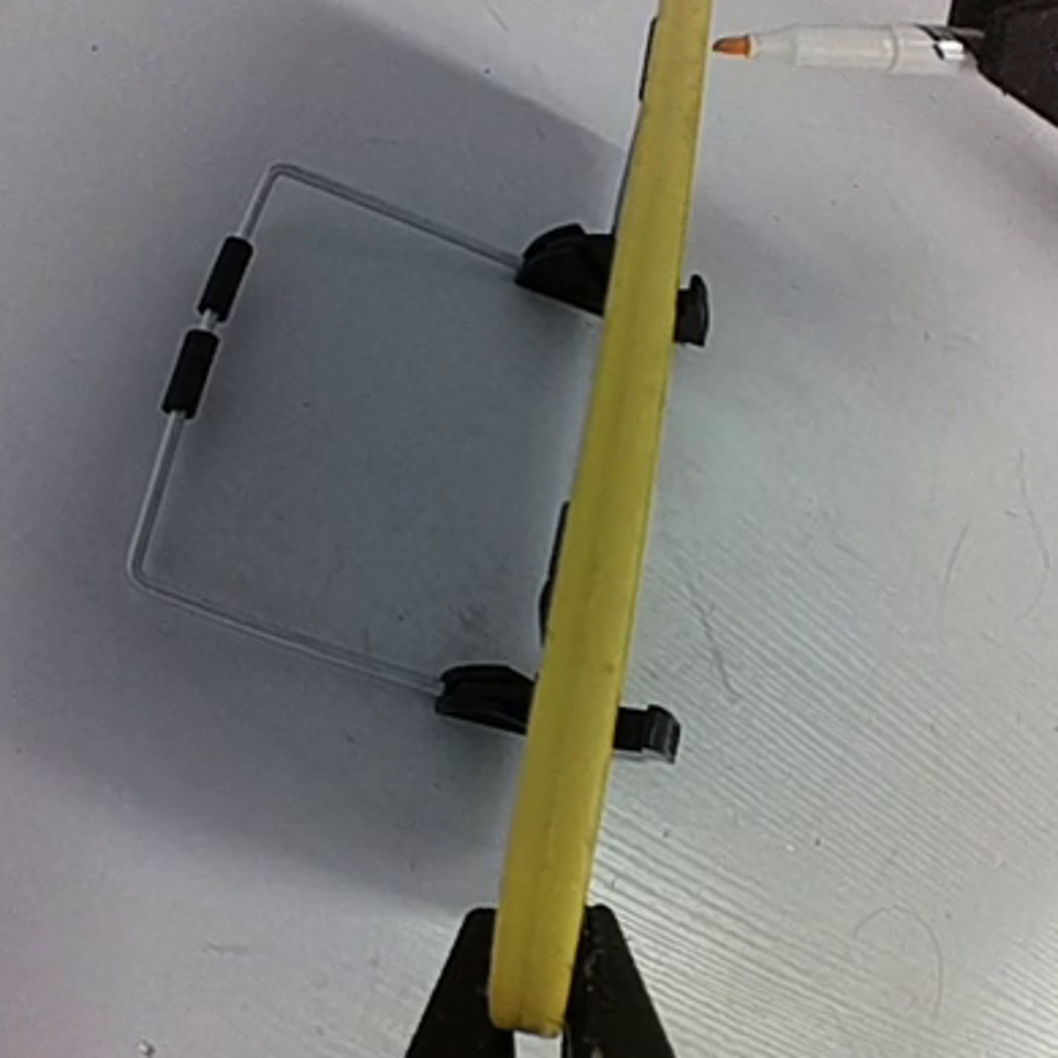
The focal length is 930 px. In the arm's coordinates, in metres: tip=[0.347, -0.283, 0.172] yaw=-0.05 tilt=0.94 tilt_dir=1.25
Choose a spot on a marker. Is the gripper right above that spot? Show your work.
Marker: at (912, 50)
Spot straight below the gripper: (345, 894)
Gap right in the image ≈ 0.066 m
Gap up in the image ≈ 0.147 m
Image right, in the arm's axes = (cos(yaw), sin(yaw)) = (cos(-0.05), sin(-0.05)) = (0.999, -0.050)
Image up, in the arm's axes = (-sin(yaw), cos(yaw)) = (0.050, 0.999)
Move = gap right × image right + gap up × image up = 0.066 × (0.999, -0.050) + 0.147 × (0.050, 0.999) = (0.073, 0.144) m
Goal = tip + move = (0.347, -0.283) + (0.073, 0.144) = (0.420, -0.139) m
Length of the move = √(0.073² + 0.144²) = 0.161 m
Lined up (within 0.02 m)? 0.161 ≥ 0.02, so no
